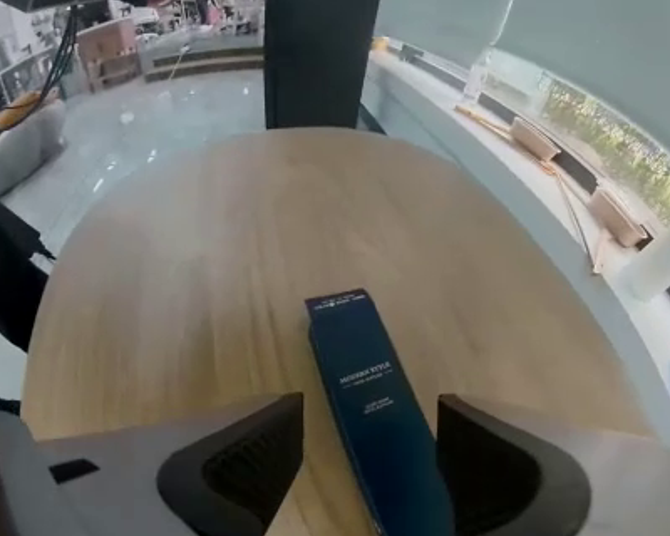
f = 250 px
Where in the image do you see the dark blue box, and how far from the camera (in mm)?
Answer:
<372, 422>, 114 mm
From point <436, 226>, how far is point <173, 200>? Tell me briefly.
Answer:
About 270 mm, straight-line.
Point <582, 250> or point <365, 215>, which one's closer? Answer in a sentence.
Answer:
It looks like point <365, 215> is nearer.
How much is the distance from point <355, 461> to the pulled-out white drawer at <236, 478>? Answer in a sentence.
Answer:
I can't answer that: there isn't a pulled-out white drawer in the photo.
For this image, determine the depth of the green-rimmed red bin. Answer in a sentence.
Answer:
I don't see the green-rimmed red bin anywhere in the frame.
